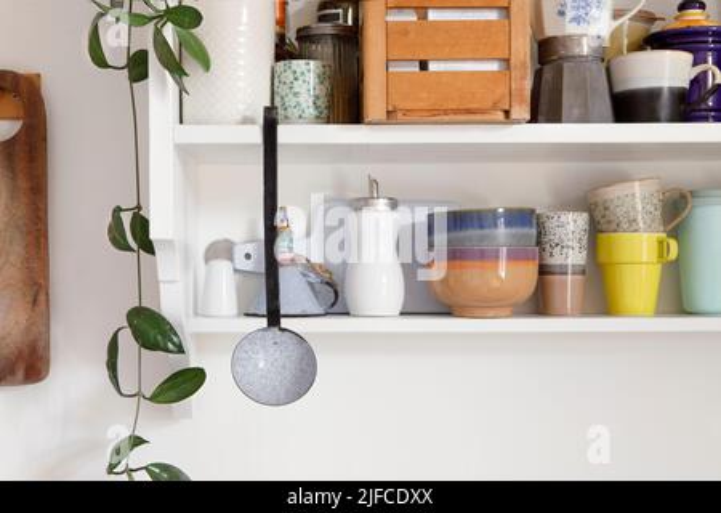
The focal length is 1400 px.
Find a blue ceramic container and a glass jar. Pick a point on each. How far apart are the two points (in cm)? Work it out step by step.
Blue ceramic container: at (484, 228), depth ≈ 157.8 cm
Glass jar: at (340, 63), depth ≈ 162.3 cm
Offset across the image ≈ 25.3 cm
Depth offset = 162.3 - 157.8 = 4.5 cm
Straight-line distance = sqrt(offset across the image^2 + depth offset^2) = sqrt(25.3^2 + 4.5^2) = 25.7 cm
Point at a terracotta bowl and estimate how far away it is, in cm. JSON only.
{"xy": [486, 279], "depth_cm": 157.1}
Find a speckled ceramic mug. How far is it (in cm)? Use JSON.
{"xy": [563, 262], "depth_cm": 162.3}
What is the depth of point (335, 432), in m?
1.730
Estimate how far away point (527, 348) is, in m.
1.728
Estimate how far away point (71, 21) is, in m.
1.718
